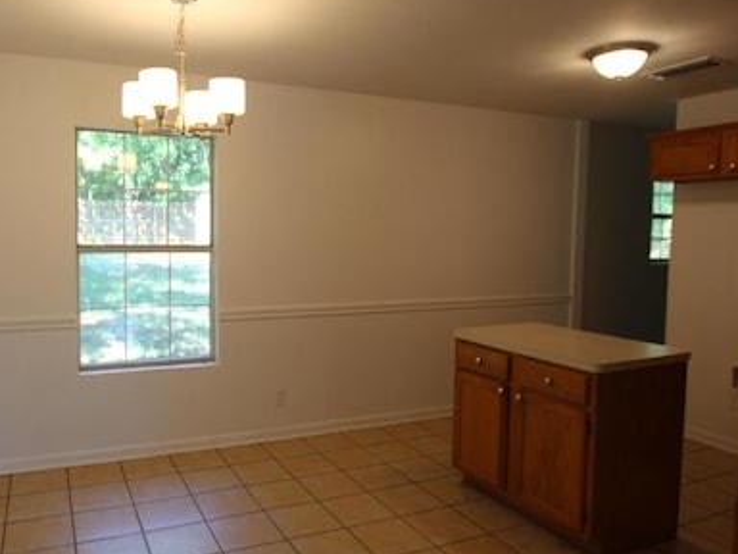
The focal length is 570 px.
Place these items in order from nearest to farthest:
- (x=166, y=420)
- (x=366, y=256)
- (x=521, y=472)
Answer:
(x=521, y=472) → (x=166, y=420) → (x=366, y=256)

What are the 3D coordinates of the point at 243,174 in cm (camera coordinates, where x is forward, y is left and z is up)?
(370, 85, 68)

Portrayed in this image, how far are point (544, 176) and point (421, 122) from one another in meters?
1.31

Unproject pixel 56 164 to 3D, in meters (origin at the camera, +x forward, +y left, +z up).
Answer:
(3.12, 1.83, 0.66)

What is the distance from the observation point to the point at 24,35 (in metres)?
2.68

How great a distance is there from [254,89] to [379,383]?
2.32m

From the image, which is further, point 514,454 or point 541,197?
point 541,197

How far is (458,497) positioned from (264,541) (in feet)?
3.72

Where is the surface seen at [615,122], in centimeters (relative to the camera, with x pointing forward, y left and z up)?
(545, -216, 139)

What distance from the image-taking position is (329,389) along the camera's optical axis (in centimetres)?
419

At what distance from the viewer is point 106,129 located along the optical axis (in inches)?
128

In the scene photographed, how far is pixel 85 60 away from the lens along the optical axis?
123 inches

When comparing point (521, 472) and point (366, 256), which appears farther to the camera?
point (366, 256)

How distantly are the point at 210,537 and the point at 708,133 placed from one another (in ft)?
12.7

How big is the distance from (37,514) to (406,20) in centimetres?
301

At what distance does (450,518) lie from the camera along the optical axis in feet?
9.92

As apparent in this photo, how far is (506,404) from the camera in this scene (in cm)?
304

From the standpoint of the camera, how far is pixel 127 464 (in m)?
3.40

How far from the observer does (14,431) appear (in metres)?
3.13

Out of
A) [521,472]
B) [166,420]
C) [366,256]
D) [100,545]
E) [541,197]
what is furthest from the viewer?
[541,197]

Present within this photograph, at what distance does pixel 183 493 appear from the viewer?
3079 mm

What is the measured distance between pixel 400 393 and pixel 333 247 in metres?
1.27

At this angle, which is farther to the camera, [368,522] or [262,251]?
[262,251]
